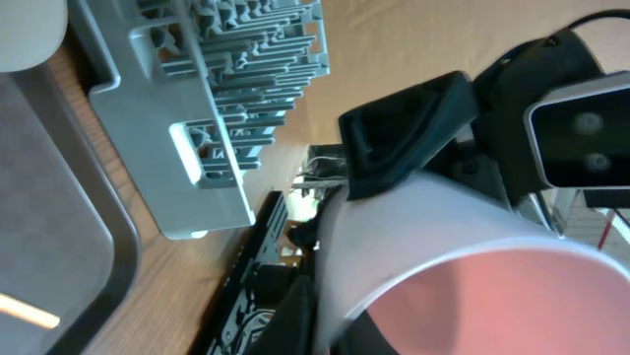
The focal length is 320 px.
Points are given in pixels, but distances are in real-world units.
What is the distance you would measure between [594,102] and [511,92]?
0.04m

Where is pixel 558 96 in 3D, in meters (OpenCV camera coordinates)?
(0.102, -0.035, 0.134)

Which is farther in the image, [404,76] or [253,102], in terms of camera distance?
[404,76]

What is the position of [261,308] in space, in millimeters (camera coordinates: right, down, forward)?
(-80, 186, 456)

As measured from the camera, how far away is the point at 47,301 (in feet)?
0.69

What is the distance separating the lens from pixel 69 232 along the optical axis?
0.23 m

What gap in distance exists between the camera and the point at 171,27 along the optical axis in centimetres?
21.6

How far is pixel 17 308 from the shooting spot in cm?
18.9

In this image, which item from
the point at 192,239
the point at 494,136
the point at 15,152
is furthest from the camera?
the point at 192,239

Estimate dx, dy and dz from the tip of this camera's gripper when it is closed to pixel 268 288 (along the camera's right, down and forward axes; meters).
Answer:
(-0.067, 0.120, 0.350)

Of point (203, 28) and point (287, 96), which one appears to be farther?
point (287, 96)

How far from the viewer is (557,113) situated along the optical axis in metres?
0.14

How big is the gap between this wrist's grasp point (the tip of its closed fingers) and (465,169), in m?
0.11

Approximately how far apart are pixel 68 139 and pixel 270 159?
1.316ft

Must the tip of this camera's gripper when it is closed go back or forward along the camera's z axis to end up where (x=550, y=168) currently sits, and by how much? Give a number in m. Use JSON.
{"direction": "forward", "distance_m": 0.050}

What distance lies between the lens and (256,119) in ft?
1.39

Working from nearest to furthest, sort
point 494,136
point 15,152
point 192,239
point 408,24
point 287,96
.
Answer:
point 494,136, point 15,152, point 192,239, point 287,96, point 408,24

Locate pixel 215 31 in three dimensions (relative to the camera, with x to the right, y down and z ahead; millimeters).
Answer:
(-127, -182, 393)

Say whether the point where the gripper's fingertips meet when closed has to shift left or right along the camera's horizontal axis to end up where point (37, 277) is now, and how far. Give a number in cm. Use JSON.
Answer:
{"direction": "left", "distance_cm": 18.1}

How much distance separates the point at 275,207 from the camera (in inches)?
22.95

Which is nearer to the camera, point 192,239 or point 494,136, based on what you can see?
point 494,136

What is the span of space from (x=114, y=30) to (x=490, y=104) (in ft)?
0.79

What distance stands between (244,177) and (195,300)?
0.20 metres

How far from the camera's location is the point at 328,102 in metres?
0.90

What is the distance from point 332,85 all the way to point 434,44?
27.6 cm

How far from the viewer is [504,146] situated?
0.517 feet

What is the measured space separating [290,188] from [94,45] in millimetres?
532
